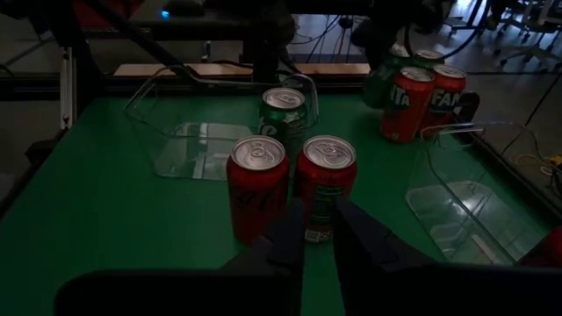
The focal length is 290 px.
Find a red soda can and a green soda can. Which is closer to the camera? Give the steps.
Red soda can: at (413, 88), depth ≈ 44.6 cm
Green soda can: at (379, 82), depth ≈ 50.3 cm
Depths: 44.6 < 50.3
Closer to the camera: red soda can
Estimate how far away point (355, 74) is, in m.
0.731
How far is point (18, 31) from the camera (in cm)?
325.7
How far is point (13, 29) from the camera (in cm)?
327.4
